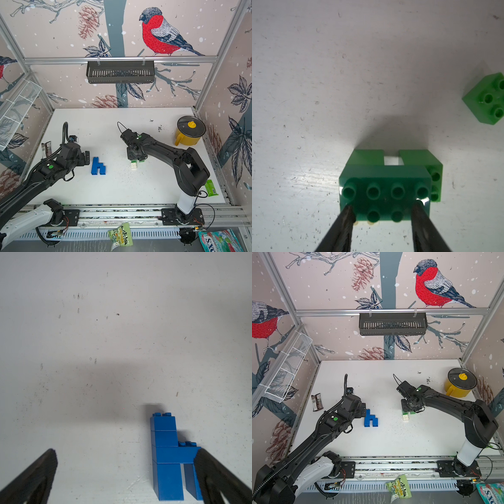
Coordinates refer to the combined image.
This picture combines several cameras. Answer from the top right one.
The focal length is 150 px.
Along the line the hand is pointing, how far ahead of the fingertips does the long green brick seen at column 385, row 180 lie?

Close to 0.9 centimeters.

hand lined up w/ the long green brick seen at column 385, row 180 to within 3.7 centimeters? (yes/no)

yes

